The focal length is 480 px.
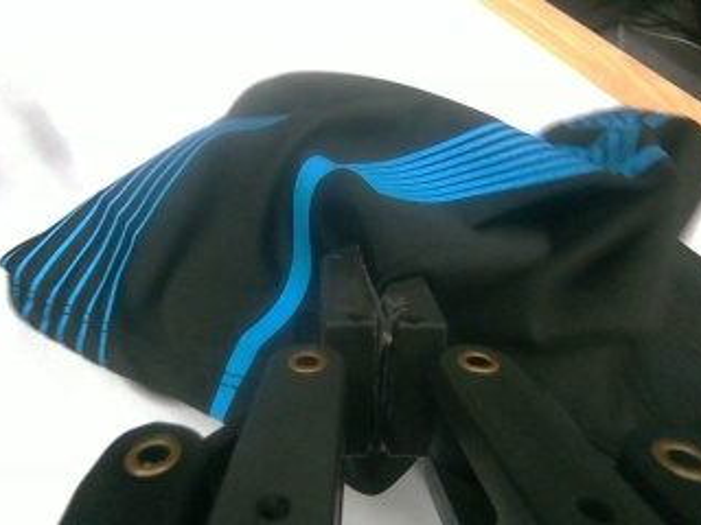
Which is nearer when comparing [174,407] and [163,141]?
[174,407]

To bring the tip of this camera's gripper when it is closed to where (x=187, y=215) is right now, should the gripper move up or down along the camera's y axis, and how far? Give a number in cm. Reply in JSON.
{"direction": "up", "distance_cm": 2.3}

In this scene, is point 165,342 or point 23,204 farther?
point 23,204

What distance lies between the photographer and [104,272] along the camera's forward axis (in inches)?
6.48

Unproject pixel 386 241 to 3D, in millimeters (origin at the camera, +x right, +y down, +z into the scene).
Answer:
(9, -6, 128)

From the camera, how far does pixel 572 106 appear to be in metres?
0.328

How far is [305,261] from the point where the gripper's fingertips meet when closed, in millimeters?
42

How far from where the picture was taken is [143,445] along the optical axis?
57 mm

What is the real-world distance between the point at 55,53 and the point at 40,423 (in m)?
0.233

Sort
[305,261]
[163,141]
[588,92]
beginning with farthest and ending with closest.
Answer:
[588,92]
[163,141]
[305,261]

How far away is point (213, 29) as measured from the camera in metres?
0.318

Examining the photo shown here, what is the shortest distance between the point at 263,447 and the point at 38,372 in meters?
0.170

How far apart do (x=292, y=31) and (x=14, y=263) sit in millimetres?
243

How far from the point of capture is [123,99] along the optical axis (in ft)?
0.883

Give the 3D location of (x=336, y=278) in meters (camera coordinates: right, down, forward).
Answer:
(-0.003, 0.003, 0.100)

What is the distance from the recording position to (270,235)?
0.164 m

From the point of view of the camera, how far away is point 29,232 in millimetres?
214

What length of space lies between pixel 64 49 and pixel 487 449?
13.38 inches

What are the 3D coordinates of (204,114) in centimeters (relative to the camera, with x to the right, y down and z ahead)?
(-8.5, -8.6, 27.1)

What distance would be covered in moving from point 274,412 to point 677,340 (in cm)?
22.2

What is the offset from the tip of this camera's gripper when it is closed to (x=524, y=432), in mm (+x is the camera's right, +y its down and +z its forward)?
(21, 15, -53)

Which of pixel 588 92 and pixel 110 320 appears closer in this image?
pixel 110 320

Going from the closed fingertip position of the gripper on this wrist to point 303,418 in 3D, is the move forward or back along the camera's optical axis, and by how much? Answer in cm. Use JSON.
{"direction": "back", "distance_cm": 5.2}

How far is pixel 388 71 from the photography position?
12.63 inches

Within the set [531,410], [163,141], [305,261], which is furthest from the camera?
[163,141]

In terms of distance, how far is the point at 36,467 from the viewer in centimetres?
16.3
